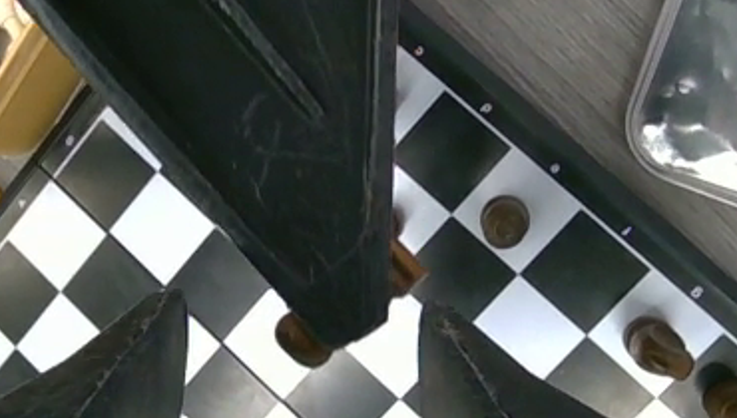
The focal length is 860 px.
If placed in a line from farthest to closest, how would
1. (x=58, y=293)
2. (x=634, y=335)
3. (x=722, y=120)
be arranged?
(x=58, y=293), (x=722, y=120), (x=634, y=335)

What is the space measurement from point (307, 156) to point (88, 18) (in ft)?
0.13

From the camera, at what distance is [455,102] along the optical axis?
1.020 feet

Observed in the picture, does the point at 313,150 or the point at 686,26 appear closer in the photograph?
the point at 313,150

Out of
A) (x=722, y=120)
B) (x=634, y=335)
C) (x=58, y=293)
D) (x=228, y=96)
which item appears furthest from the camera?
(x=58, y=293)

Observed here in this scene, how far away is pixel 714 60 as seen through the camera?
0.31 meters

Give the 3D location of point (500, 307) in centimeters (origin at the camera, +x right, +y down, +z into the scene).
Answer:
(4.7, 3.5, 31.1)

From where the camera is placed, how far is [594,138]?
320mm

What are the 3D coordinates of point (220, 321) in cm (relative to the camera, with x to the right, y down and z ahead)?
(-5.8, 4.3, 32.9)

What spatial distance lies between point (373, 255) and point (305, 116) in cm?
2.4

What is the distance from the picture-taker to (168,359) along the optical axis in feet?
0.43

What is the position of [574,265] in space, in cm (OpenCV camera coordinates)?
(7.2, 2.0, 30.7)

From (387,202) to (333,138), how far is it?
0.01 m

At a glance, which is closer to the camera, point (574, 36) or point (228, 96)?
point (228, 96)

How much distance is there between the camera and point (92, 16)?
0.428ft

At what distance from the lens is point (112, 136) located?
33.4cm

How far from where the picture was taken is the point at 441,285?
31.5cm

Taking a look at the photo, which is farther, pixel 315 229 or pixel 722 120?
pixel 722 120

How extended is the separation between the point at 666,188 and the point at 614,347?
61mm

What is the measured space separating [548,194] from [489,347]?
19.4 centimetres

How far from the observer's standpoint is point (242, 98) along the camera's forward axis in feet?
0.44

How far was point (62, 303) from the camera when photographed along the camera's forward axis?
13.41 inches
